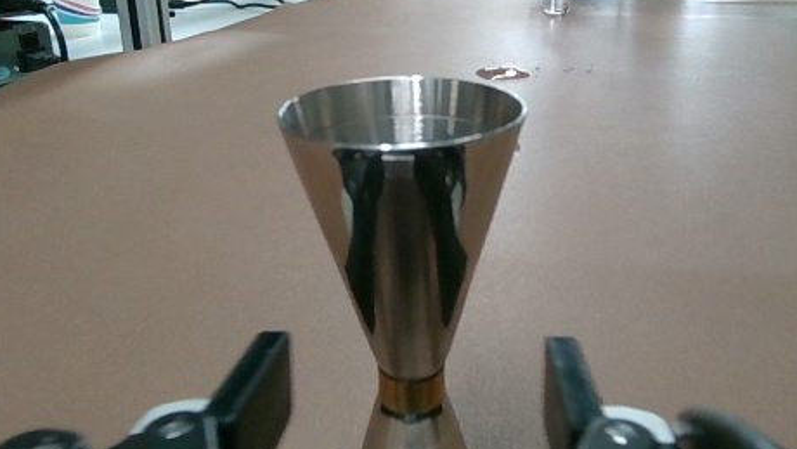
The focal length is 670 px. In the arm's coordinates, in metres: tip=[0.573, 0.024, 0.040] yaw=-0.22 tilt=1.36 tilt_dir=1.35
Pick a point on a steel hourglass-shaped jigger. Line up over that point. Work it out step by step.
Steel hourglass-shaped jigger: pixel (402, 198)
Going straight down, the gripper lands at: (415, 388)
Offset right in the picture ≈ 0.004 m
Offset up in the picture ≈ -0.040 m (as if seen from straight overhead; perspective puts the point's pixel above the landing spot)
Picture right, in the arm's axes = (cos(yaw), sin(yaw)) = (cos(-0.22), sin(-0.22)) = (0.976, -0.218)
Picture up, in the arm's axes = (-sin(yaw), cos(yaw)) = (0.218, 0.976)
Move = offset right × picture right + offset up × picture up = 0.004 × (0.976, -0.218) + (-0.040) × (0.218, 0.976) = (-0.005, -0.040) m
Goal = tip + move = (0.573, 0.024) + (-0.005, -0.040) = (0.568, -0.016) m
Length of the move = √((-0.005)² + (-0.040)²) = 0.040 m
Already lined up (within 0.02 m)? 0.040 ≥ 0.02, so no
